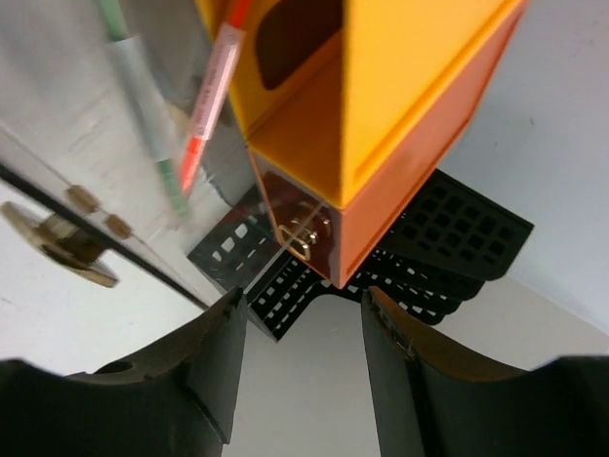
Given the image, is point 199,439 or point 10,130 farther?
point 10,130

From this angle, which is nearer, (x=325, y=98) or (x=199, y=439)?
(x=199, y=439)

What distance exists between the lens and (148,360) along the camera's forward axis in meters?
0.076

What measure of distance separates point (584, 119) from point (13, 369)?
1.744 ft

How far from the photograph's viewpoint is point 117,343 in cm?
39.8

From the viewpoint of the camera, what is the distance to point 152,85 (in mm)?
248

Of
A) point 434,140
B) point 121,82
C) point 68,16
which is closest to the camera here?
point 68,16

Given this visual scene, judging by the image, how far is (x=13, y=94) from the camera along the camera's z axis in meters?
0.189

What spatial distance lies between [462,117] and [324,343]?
0.460m

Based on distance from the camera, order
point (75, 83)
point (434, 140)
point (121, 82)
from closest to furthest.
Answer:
1. point (75, 83)
2. point (121, 82)
3. point (434, 140)

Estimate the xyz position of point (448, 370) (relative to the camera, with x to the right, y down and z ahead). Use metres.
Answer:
(0.024, 0.024, 0.063)

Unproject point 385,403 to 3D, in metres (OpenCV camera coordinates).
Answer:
(0.021, 0.046, 0.099)

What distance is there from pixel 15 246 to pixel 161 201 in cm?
11.3

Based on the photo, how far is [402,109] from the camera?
7.73 inches

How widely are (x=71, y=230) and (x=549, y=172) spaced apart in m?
0.556

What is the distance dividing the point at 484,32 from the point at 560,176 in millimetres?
352

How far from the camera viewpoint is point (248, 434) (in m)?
0.626

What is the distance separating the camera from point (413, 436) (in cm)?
7.4

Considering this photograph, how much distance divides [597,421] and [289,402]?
672mm

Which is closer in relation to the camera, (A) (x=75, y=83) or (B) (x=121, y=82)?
(A) (x=75, y=83)

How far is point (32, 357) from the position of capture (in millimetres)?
307

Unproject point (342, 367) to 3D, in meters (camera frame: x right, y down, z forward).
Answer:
(0.065, 0.241, 0.661)

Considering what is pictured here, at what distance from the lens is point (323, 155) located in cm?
21.0
